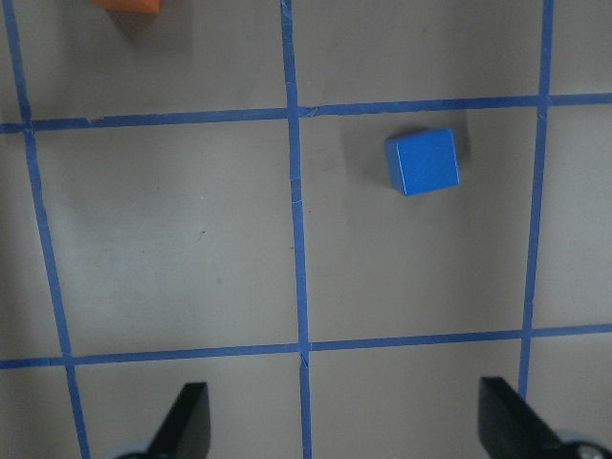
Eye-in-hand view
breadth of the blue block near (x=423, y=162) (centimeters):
5.9
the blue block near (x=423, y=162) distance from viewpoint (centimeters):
38.0
